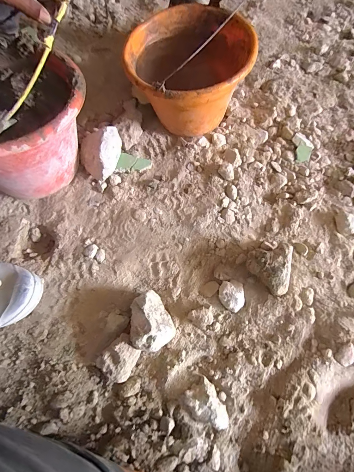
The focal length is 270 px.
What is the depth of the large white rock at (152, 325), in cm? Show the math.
Opposite edges: (152, 290), (152, 352)
Actual size ~ 10.8 cm
Apparent size = 352 - 290 = 62 px
Depth = focal length * actual size / apparent size = 270 * 10.8 / 62 = 47.0 cm
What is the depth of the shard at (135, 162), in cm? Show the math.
Opposite edges: (119, 157), (151, 166)
Actual size ~ 7.6 cm
Apparent size = sqrt((151 - 119)**2 + (166 - 157)**2) = 33 px
Depth = focal length * actual size / apparent size = 270 * 7.6 / 33 = 62.2 cm
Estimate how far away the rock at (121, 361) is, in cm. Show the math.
Opposite edges: (107, 380), (140, 350)
Actual size ~ 7.6 cm
Apparent size = sqrt((140 - 107)**2 + (380 - 350)**2) = 45 px
Depth = focal length * actual size / apparent size = 270 * 7.6 / 45 = 45.6 cm
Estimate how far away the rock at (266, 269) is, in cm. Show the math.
Opposite edges: (279, 243), (279, 297)
Actual size ~ 9.9 cm
Apparent size = 297 - 243 = 54 px
Depth = focal length * actual size / apparent size = 270 * 9.9 / 54 = 49.5 cm
